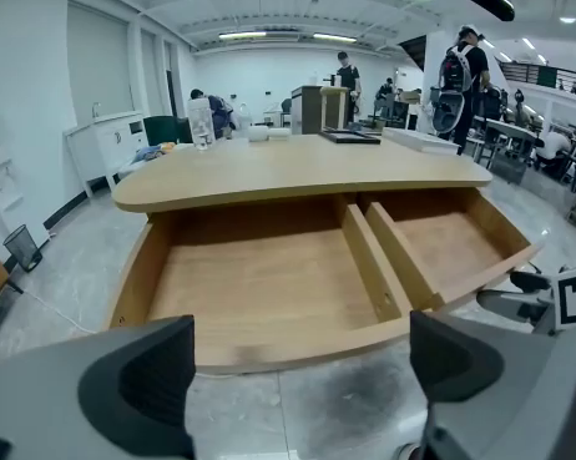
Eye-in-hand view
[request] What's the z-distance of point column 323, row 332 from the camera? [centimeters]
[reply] approximately 20.8 cm
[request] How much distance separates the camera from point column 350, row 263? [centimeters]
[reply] approximately 28.2 cm
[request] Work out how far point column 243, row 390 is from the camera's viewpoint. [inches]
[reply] approximately 15.1 in
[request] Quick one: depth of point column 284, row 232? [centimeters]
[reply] approximately 33.7 cm
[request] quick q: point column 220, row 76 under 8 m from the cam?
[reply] yes
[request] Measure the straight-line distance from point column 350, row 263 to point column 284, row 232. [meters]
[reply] approximately 0.127 m
